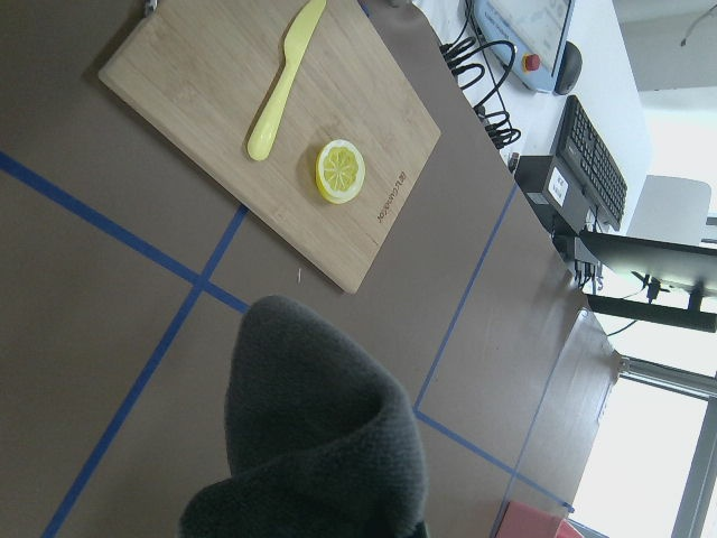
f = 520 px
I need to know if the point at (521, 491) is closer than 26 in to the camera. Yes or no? no
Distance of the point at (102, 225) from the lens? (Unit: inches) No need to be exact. 16 in
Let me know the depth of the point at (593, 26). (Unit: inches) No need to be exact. 47 in
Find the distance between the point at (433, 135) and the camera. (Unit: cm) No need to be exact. 65 cm
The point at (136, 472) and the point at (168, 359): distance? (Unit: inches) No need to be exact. 4 in
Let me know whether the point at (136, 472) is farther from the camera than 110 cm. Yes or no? no
